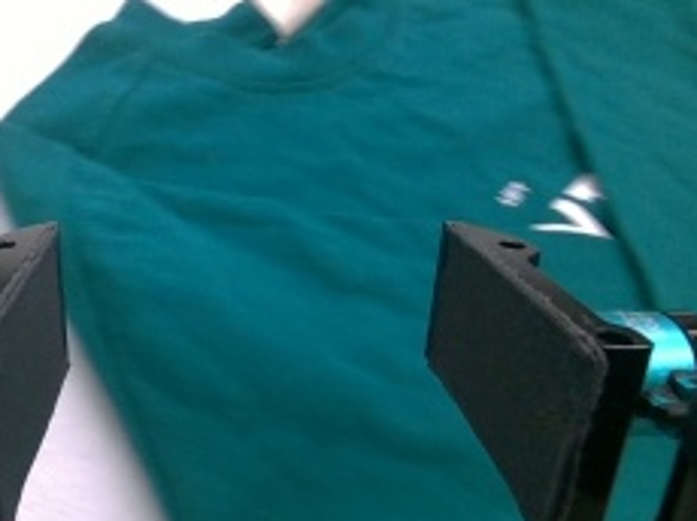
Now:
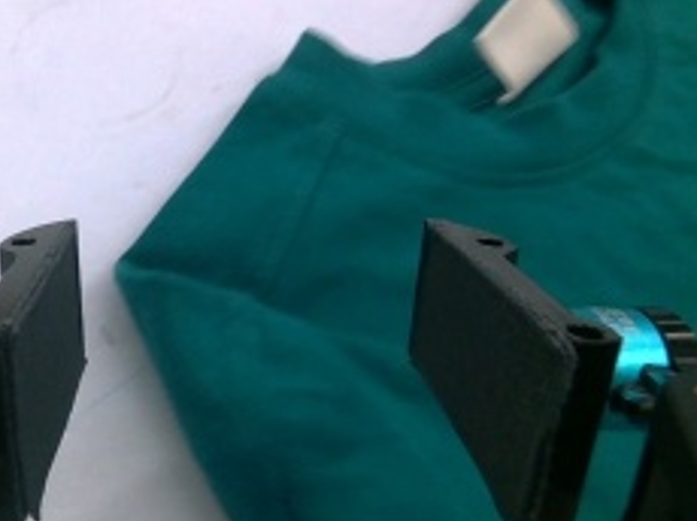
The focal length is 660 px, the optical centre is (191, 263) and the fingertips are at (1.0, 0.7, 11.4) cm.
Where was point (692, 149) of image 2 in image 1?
[420, 71]
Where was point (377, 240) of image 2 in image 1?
[174, 124]
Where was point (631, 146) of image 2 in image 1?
[373, 68]
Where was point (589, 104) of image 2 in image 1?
[338, 40]
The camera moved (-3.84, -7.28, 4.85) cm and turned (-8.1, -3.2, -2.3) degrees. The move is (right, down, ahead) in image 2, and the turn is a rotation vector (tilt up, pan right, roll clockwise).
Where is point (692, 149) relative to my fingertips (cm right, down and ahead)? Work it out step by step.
Same point in image 1: (420, 71)
Lens distortion: small
With the camera's turn undone = (420, 71) rotated by (8.1, 3.2, 2.3) degrees = (486, -30)
Parallax in x = 486 − 692 = -206 px
Pixels from centre = 486 − 191 = 295 px
Depth = (focal length × move right − pixels from centre × move ahead) / parallax = (660 × (-3.84) − 295 × 4.85) / (-206) = (-2534.4 − 1430.75) / (-206) = -3965.15 / (-206) = 19.2 cm
Right of the camera ≈ 14.8 cm
Down from the camera ≈ -3.4 cm
Offset = (right, down, depth) − fingertips = (14.8, -3.4, 19.2) − (1.0, 0.7, 11.4) = (13.8, -4.1, 7.8) cm
If I closed now, would that point be between the fingertips? no
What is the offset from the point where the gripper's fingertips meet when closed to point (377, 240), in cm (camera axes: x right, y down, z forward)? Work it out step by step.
Same point in image 1: (174, 124)
Lens distortion: small
With the camera's turn undone = (174, 124) rotated by (8.1, 3.2, 2.3) degrees = (219, 23)
Parallax in y = 23 − 240 = -217 px
Pixels from centre = 23 − 263 = -240 px
Depth = (focal length × move down − pixels from centre × move ahead) / parallax = (660 × (-7.28) − (-240) × 4.85) / (-217) = (-4804.8 − (-1164)) / (-217) = -3640.8 / (-217) = 16.8 cm
Right of the camera = (x − centre x) × depth / focal length = (377 − 191) × 16.8 / 660 = 4.7 cm
Down from the camera = (y − centre y) × depth / focal length = (240 − 263) × 16.8 / 660 = -0.6 cm
Offset = (right, down, depth) − fingertips = (4.7, -0.6, 16.8) − (1.0, 0.7, 11.4) = (3.7, -1.3, 5.4) cm
If I closed now, would that point be between the fingertips? no
